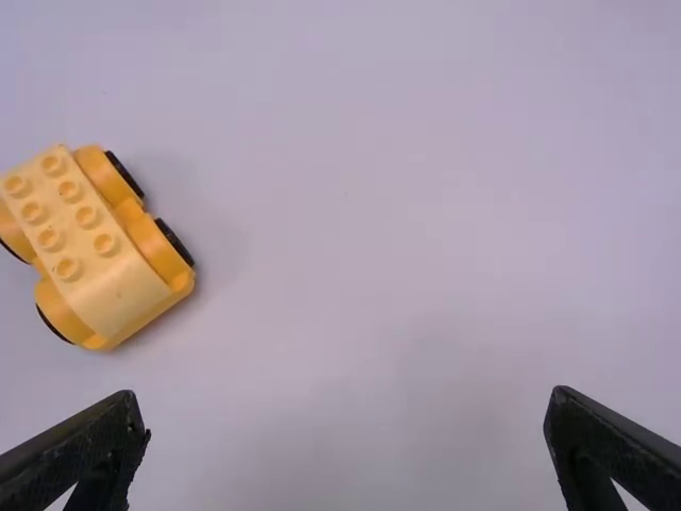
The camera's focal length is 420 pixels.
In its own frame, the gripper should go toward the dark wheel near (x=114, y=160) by 10.6 centimeters left and 3.1 centimeters up.
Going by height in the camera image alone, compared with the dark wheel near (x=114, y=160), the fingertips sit lower.
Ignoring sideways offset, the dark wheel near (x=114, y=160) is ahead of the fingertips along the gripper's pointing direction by 12.1 centimeters.
